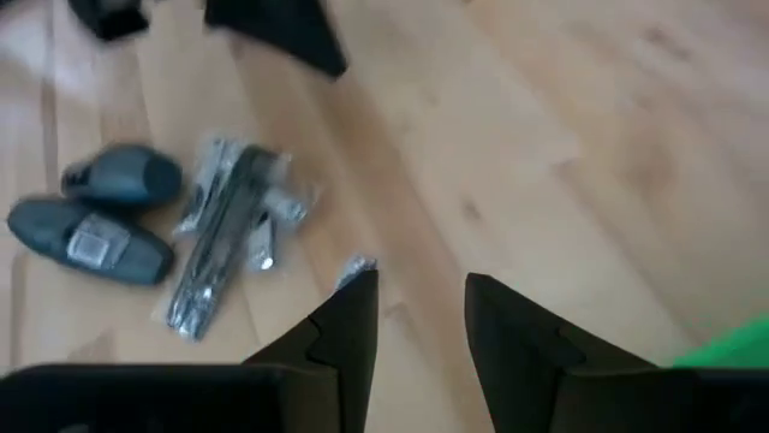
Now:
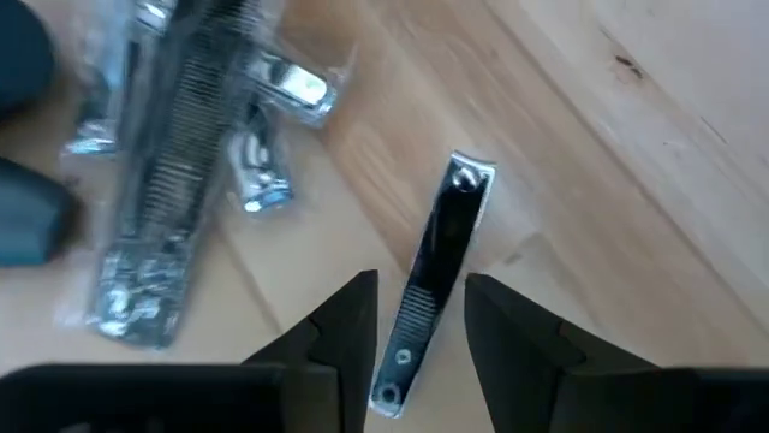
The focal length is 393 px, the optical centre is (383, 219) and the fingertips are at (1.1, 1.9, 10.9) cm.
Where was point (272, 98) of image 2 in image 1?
[274, 212]
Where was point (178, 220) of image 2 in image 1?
[217, 270]
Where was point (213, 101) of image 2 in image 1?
[245, 211]
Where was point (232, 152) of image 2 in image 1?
[250, 238]
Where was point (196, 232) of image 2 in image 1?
[224, 278]
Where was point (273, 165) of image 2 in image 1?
[268, 247]
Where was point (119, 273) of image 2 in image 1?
[184, 295]
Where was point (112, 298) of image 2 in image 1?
[177, 308]
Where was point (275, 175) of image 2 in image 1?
[268, 252]
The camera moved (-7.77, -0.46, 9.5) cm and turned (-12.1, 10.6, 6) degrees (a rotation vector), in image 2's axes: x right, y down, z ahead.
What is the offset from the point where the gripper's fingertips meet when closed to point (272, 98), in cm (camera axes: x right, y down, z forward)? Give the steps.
Match in image 1: (274, 212)
Lens distortion: small
With the camera's turn undone = (274, 212) rotated by (12.1, -10.6, -6) degrees = (182, 140)
Shift in x = 182 - 272 = -90 px
Pixels from centre = 182 - 383 = -201 px
Depth = (focal length * move right - pixels from centre * move ahead) / shift = (393 * (-7.77) - (-201) * 9.5) / (-90) = (-3053.61 - (-1909.5)) / (-90) = -1144.11 / (-90) = 12.7 cm
Right of the camera = (x - centre x) * depth / focal length = (272 - 383) * 12.7 / 393 = -3.6 cm
Down from the camera = (y - centre y) * depth / focal length = (98 - 219) * 12.7 / 393 = -3.9 cm
Offset = (right, down, depth) - fingertips = (-3.6, -3.9, 12.7) - (1.1, 1.9, 10.9) = (-4.7, -5.8, 1.8) cm
Would closing now pinch that exact spot? no
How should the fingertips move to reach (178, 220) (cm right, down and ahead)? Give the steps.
Match in image 1: (217, 270)
Lens distortion: small
With the camera's turn undone = (217, 270) rotated by (12.1, -10.6, -6) degrees = (128, 210)
Shift in x = 128 - 178 = -50 px
Pixels from centre = 128 - 383 = -255 px
Depth = (focal length * move right - pixels from centre * move ahead) / shift = (393 * (-7.77) - (-255) * 9.5) / (-50) = (-3053.61 - (-2422.5)) / (-50) = -631.11 / (-50) = 12.6 cm
Right of the camera = (x - centre x) * depth / focal length = (178 - 383) * 12.6 / 393 = -6.6 cm
Down from the camera = (y - centre y) * depth / focal length = (220 - 219) * 12.6 / 393 = 0.0 cm
Offset = (right, down, depth) - fingertips = (-6.6, 0.0, 12.6) - (1.1, 1.9, 10.9) = (-7.7, -1.9, 1.7) cm
Would closing now pinch that exact spot? no
